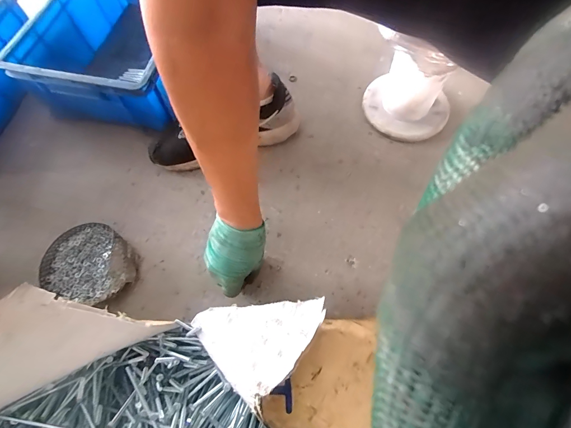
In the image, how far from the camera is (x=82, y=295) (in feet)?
1.755

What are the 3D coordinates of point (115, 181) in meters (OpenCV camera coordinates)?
(-0.335, -0.065, 0.650)

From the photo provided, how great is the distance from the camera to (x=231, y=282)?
45.9cm

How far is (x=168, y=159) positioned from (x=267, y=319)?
0.384m

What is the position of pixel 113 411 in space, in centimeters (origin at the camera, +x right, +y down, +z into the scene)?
(-20.9, 23.9, 40.0)

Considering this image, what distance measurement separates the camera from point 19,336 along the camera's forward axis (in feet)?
1.121

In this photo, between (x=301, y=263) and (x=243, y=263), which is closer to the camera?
(x=243, y=263)

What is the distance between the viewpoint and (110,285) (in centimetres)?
53.1

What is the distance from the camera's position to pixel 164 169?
653 mm

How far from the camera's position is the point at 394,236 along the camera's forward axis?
1.904 feet

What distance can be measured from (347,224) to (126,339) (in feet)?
1.269

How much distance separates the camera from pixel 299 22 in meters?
0.800

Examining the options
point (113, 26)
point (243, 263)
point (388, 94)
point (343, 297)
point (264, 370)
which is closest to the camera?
point (264, 370)

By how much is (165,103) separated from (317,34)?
0.421 m

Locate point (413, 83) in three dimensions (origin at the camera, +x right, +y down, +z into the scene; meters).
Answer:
(0.231, -0.234, 0.594)

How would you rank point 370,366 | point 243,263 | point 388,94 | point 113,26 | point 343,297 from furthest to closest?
point 113,26 > point 388,94 > point 343,297 > point 243,263 > point 370,366

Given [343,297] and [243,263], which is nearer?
[243,263]

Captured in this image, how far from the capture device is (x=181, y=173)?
25.55 inches

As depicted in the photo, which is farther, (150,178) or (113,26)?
(113,26)

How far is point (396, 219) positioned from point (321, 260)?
0.511 feet

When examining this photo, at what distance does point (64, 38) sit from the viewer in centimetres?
70.1

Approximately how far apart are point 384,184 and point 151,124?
19.15 inches

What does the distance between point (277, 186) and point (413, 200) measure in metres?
0.251
